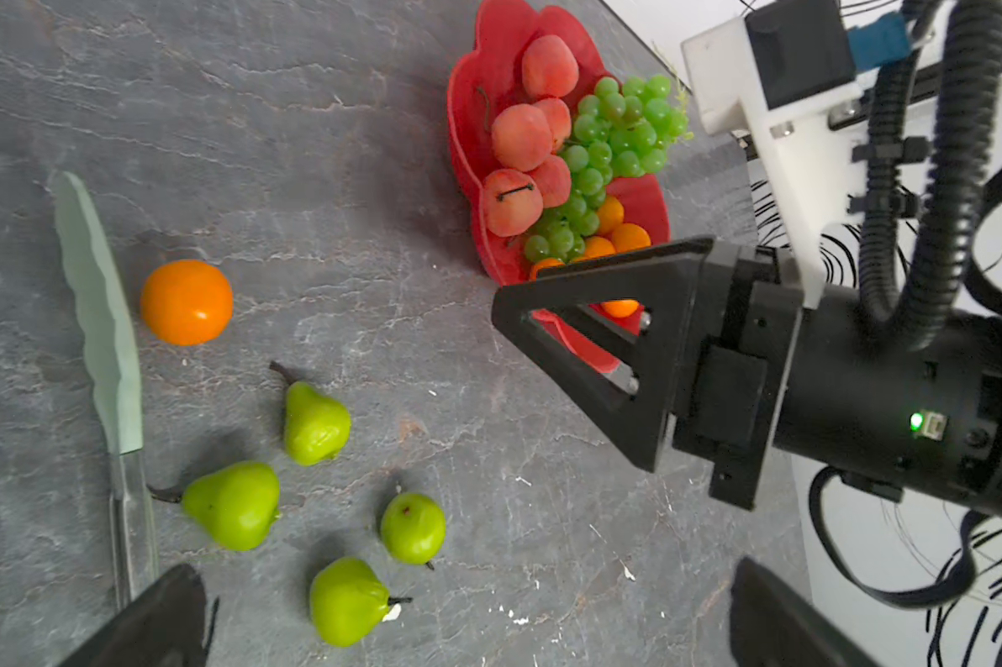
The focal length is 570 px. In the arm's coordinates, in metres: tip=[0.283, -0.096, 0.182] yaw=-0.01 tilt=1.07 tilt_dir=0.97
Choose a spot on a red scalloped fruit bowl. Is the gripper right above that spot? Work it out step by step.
Red scalloped fruit bowl: at (495, 60)
Going straight down, the gripper lands at: (157, 531)
Gap right in the image ≈ 0.174 m
Gap up in the image ≈ 0.278 m
Image right, in the arm's axes = (cos(yaw), sin(yaw)) = (cos(-0.01), sin(-0.01)) = (1.000, -0.010)
Image up, in the arm's axes = (-sin(yaw), cos(yaw)) = (0.010, 1.000)
Move = gap right × image right + gap up × image up = 0.174 × (1.000, -0.010) + 0.278 × (0.010, 1.000) = (0.177, 0.276) m
Target = tip + move = (0.283, -0.096) + (0.177, 0.276) = (0.460, 0.180) m
Distance to move = √(0.177² + 0.276²) = 0.328 m
Lined up (within 0.02 m)? 0.328 ≥ 0.02, so no
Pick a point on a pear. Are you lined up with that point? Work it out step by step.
Pear: at (350, 600)
Going straight down, the gripper lands at: (157, 531)
Gap right in the image ≈ 0.078 m
Gap up in the image ≈ -0.029 m
Image right, in the arm's axes = (cos(yaw), sin(yaw)) = (cos(-0.01), sin(-0.01)) = (1.000, -0.010)
Image up, in the arm's axes = (-sin(yaw), cos(yaw)) = (0.010, 1.000)
Move = gap right × image right + gap up × image up = 0.078 × (1.000, -0.010) + (-0.029) × (0.010, 1.000) = (0.078, -0.030) m
Target = tip + move = (0.283, -0.096) + (0.078, -0.030) = (0.361, -0.126) m
Distance to move = √(0.078² + (-0.030)²) = 0.084 m
Lined up (within 0.02 m)? 0.084 ≥ 0.02, so no
